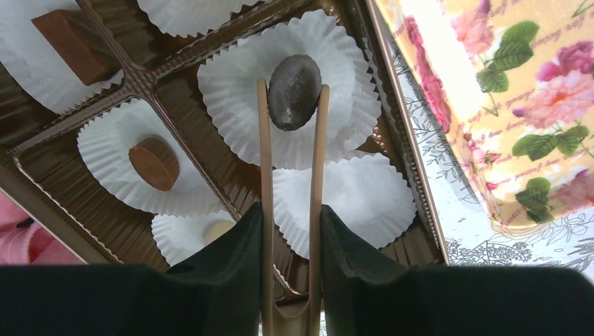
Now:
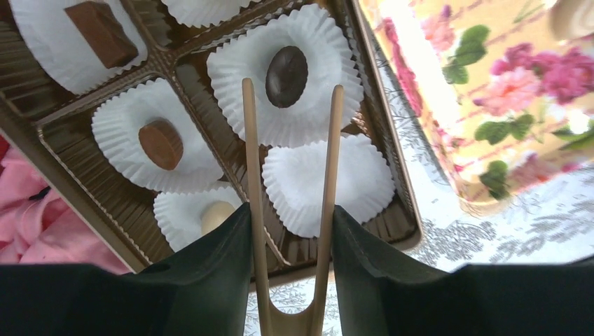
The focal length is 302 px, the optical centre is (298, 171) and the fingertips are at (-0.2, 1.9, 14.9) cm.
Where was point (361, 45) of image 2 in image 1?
[377, 55]
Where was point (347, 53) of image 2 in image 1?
[362, 64]
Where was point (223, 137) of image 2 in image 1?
[219, 159]
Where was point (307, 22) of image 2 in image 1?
[313, 26]
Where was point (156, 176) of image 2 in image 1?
[152, 196]
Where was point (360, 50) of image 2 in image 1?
[377, 63]
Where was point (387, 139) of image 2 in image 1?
[405, 154]
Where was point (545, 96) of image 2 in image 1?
out of view
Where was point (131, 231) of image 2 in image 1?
[127, 257]
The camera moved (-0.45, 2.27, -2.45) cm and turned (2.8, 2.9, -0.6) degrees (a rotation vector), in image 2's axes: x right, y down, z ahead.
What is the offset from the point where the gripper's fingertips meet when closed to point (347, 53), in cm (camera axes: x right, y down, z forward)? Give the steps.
In image 1: (362, 64)
Lens distortion: small
Without the rotation = (362, 64) rotated by (-2.8, -2.9, 0.6) degrees = (346, 82)
Parallax in y = 82 - 53 = 29 px
Pixels from centre = 82 - 171 = -89 px
Depth = (focal length * move down - pixels from centre * move ahead) / parallax = (302 * 2.27 - (-89) * (-2.45)) / 29 = (685.54 - 218.05) / 29 = 467.49 / 29 = 16.1 cm
Right of the camera = (x - centre x) * depth / focal length = (347 - 298) * 16.1 / 302 = 2.6 cm
Down from the camera = (y - centre y) * depth / focal length = (53 - 171) * 16.1 / 302 = -6.3 cm
From the fingertips = (right, down, depth) - fingertips = (2.6, -6.3, 16.1) - (-0.2, 1.9, 14.9) = (2.8, -8.2, 1.2) cm
Is that point where the fingertips would close? no
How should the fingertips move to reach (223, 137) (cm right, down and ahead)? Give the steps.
In image 1: (219, 159)
Lens distortion: small
Without the rotation = (219, 159) rotated by (-2.8, -2.9, 0.6) degrees = (203, 173)
Parallax in y = 173 - 137 = 36 px
Pixels from centre = 173 - 171 = 2 px
Depth = (focal length * move down - pixels from centre * move ahead) / parallax = (302 * 2.27 - 2 * (-2.45)) / 36 = (685.54 - (-4.9)) / 36 = 690.44 / 36 = 19.2 cm
Right of the camera = (x - centre x) * depth / focal length = (223 - 298) * 19.2 / 302 = -4.8 cm
Down from the camera = (y - centre y) * depth / focal length = (137 - 171) * 19.2 / 302 = -2.2 cm
From the fingertips = (right, down, depth) - fingertips = (-4.8, -2.2, 19.2) - (-0.2, 1.9, 14.9) = (-4.6, -4.1, 4.3) cm
Is that point where the fingertips would close? no
